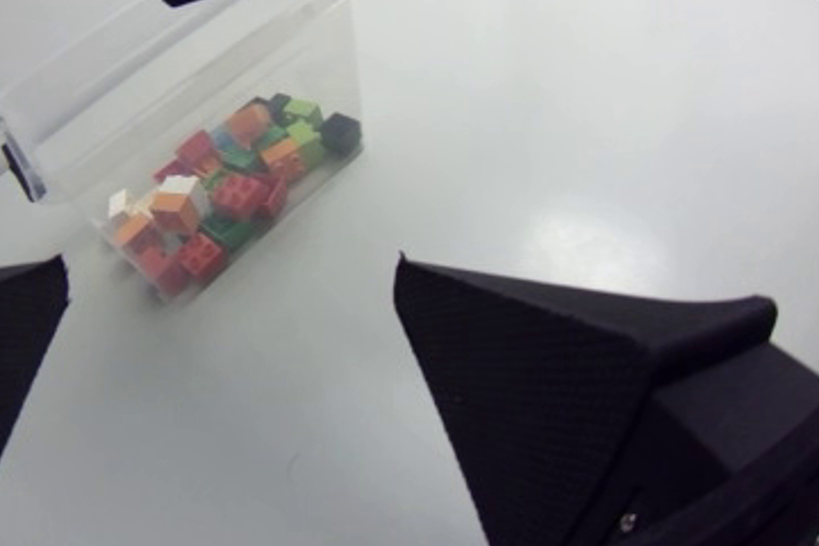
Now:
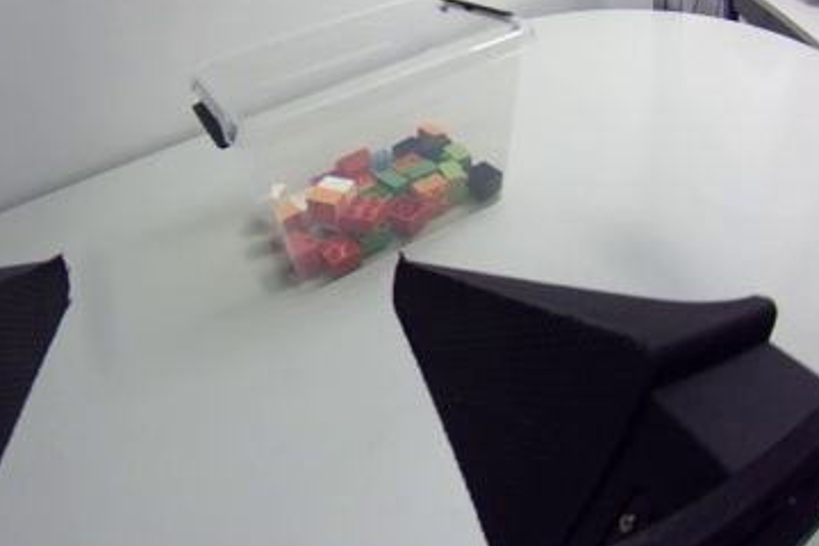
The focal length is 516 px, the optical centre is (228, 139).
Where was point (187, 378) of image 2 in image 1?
[91, 432]
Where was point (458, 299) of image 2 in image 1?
on the gripper
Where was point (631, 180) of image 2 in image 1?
[503, 93]
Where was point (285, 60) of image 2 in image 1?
[91, 60]
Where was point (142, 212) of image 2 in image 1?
[0, 251]
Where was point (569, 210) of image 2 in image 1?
[441, 143]
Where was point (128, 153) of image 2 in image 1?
out of view
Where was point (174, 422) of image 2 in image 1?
[93, 482]
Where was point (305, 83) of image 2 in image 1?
[120, 77]
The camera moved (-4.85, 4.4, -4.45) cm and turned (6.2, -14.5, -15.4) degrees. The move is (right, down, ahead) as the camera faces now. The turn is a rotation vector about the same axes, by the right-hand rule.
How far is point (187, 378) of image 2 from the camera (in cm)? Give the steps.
Same point in image 1: (91, 432)
Lens distortion: too large to triangulate
Estimated depth ≈ 38.3 cm
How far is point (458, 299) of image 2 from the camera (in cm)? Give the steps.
Same point in image 1: it moves with the camera, so can't triangulate
Estimated depth ≈ 7.8 cm
